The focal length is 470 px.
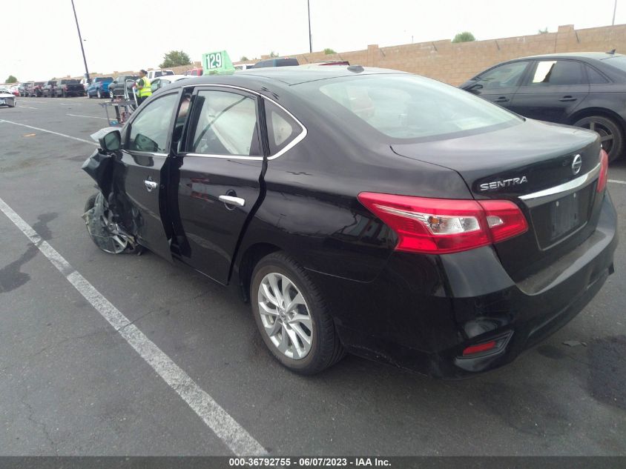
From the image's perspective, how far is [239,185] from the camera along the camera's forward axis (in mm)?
2737

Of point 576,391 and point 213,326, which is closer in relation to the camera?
point 576,391

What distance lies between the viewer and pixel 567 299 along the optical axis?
2.28 m

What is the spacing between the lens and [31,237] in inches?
218

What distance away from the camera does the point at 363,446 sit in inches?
89.1

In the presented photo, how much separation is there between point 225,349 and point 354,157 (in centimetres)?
163

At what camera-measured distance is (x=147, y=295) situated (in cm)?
394

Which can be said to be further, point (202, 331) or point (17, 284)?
point (17, 284)

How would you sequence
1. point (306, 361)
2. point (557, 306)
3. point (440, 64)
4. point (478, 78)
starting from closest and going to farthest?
point (557, 306) → point (306, 361) → point (478, 78) → point (440, 64)

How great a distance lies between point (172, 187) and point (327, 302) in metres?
1.62

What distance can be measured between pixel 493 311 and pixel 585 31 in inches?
957

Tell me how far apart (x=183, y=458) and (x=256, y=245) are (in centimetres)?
117

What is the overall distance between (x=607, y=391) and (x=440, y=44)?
27137 mm

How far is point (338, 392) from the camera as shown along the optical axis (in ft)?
8.66

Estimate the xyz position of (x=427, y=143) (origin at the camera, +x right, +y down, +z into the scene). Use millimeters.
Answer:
(581, -462, 2376)

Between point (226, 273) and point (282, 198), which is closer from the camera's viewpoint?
point (282, 198)

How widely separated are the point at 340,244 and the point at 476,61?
85.5ft

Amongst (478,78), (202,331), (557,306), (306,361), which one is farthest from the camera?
(478,78)

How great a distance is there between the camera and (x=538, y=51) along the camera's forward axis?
22804 millimetres

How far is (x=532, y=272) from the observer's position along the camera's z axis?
7.09 feet

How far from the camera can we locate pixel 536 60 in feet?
23.5

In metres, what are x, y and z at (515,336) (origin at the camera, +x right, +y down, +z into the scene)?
(0.90, 0.45, 2.08)

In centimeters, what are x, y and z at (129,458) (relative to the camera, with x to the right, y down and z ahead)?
(-89, 109, 227)
